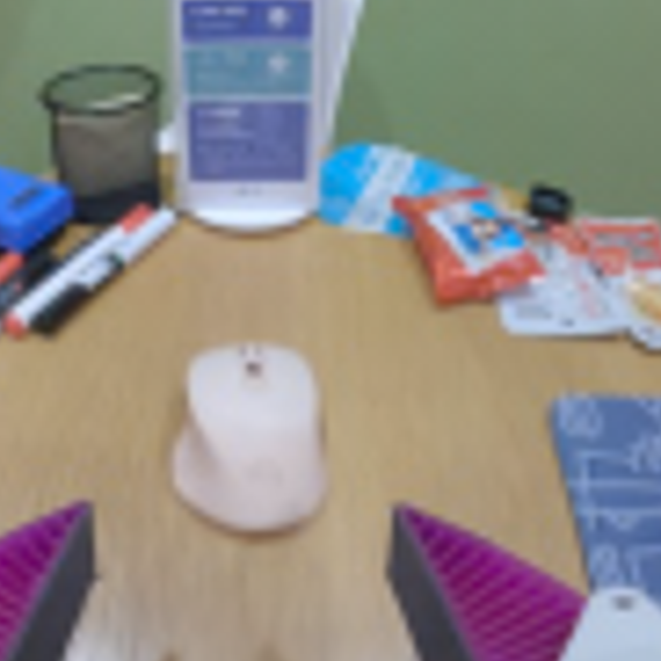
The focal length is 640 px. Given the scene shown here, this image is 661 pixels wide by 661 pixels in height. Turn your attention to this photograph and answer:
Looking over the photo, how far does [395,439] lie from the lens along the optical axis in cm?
33.6

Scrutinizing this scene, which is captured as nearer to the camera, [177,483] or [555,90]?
[177,483]

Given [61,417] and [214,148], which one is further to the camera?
[214,148]

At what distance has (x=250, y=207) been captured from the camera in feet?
1.515

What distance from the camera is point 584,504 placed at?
309 millimetres

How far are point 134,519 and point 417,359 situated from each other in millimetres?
191

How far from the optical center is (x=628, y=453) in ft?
1.106

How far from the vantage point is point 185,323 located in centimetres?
38.3

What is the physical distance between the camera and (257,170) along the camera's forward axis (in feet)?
1.457

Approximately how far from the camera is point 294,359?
0.328 meters

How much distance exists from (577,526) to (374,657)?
0.417ft

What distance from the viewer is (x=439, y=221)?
0.445 m

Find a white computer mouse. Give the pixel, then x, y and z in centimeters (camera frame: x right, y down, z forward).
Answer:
(250, 432), at (-3.5, 4.6, 28.0)

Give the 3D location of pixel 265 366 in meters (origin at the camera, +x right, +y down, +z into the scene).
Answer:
(-0.032, 0.018, 0.318)

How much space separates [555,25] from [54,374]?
1175mm

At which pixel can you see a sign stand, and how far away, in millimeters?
(257,90), 407 millimeters

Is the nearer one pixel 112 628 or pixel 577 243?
pixel 112 628

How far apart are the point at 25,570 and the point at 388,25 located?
3.923 ft

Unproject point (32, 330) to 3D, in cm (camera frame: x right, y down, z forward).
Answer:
(-17.7, 0.2, 35.2)

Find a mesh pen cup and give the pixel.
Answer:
[98, 134]
